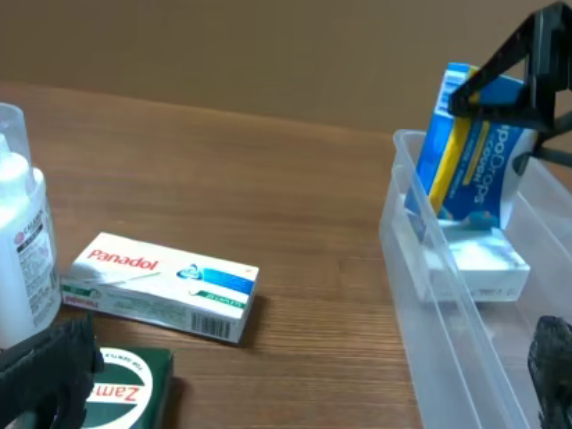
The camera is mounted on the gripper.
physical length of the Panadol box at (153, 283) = 0.118 m
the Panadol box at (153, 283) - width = 0.052 m
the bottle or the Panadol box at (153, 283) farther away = the Panadol box
